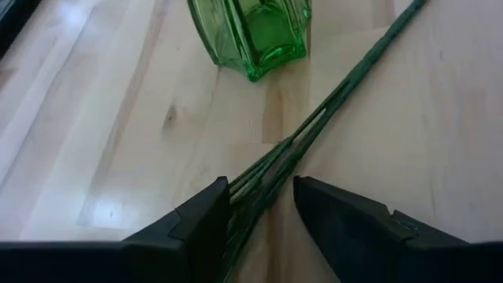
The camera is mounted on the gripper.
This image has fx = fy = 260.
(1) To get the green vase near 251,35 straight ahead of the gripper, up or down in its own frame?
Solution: up
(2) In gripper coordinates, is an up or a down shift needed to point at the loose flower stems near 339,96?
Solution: up
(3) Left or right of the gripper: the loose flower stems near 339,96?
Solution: right
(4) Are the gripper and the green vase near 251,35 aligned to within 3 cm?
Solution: nope
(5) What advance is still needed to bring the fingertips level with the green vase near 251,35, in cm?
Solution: 4.2 cm
